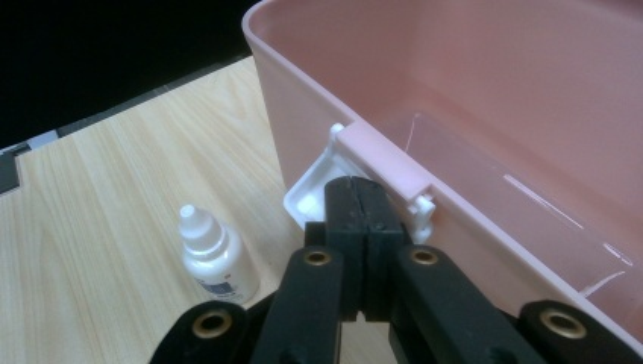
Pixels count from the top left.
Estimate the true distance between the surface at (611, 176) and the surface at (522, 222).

5.5 centimetres

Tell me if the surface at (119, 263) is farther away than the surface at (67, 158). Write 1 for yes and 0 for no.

0

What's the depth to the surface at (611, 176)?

19.7 centimetres

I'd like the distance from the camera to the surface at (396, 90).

27.4 centimetres

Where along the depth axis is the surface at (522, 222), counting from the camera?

22.3 centimetres

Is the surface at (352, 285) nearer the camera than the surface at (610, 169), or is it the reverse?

the surface at (352, 285)

